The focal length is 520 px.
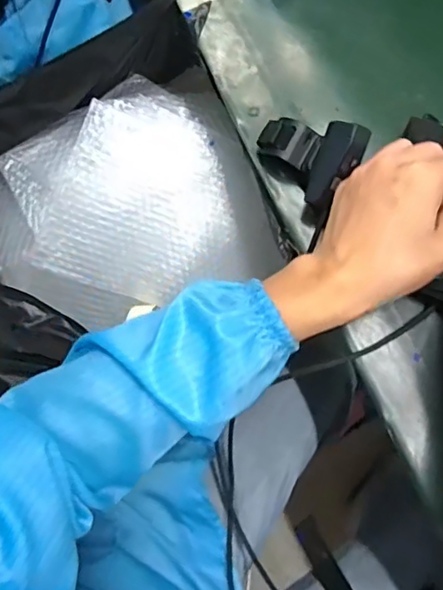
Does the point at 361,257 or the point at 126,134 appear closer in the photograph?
the point at 361,257

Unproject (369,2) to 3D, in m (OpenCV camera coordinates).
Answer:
(0.139, -0.276, 0.461)

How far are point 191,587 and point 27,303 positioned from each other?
32.7 cm

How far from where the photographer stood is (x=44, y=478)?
1.013 ft

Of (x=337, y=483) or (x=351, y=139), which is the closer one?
(x=351, y=139)

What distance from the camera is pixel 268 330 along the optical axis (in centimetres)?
33.9

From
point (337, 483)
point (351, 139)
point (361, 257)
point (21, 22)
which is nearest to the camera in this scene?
point (361, 257)

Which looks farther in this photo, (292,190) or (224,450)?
(224,450)

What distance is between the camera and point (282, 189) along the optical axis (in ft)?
1.474

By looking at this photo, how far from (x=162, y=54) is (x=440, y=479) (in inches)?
20.73

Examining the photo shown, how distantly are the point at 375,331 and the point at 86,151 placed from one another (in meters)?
0.333

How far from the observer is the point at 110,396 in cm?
34.0

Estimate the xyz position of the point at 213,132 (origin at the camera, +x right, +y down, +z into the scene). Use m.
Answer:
(-0.009, -0.180, 0.564)

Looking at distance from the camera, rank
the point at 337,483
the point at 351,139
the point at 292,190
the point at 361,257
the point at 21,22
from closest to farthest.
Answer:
the point at 361,257 < the point at 351,139 < the point at 292,190 < the point at 21,22 < the point at 337,483

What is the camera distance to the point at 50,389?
348 mm

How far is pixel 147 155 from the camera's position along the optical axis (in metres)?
0.539

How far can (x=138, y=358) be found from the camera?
33.1 centimetres

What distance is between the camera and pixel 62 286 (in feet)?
1.956

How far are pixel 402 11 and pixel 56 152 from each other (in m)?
0.404

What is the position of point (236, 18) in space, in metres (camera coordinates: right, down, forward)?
(0.014, -0.264, 0.476)

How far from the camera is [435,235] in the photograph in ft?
1.123

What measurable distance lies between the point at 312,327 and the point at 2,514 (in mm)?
201

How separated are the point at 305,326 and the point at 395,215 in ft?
0.305
